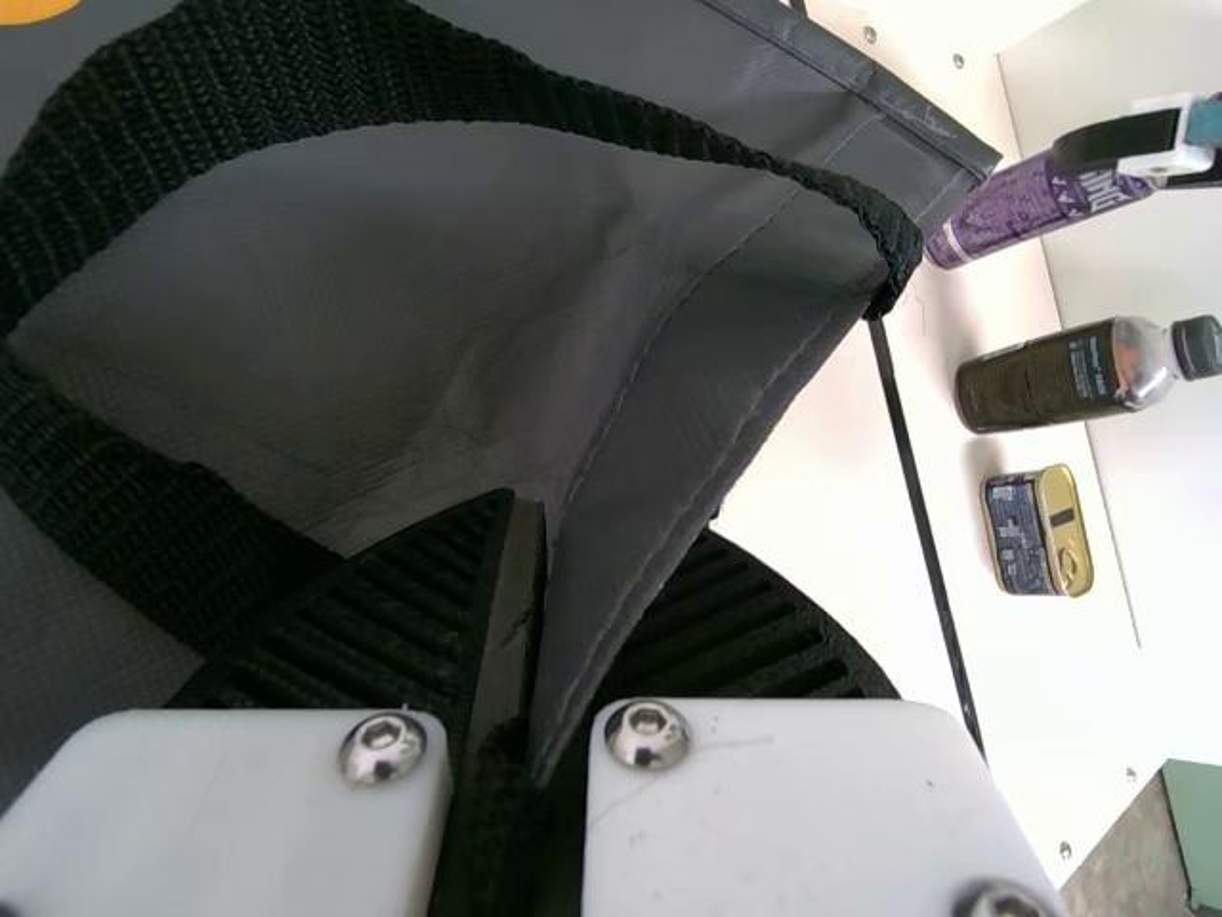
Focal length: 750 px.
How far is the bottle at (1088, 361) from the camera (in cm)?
51.9
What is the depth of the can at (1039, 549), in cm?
55.2
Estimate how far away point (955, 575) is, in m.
0.54
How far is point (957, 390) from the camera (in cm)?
58.2
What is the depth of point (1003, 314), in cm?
64.6
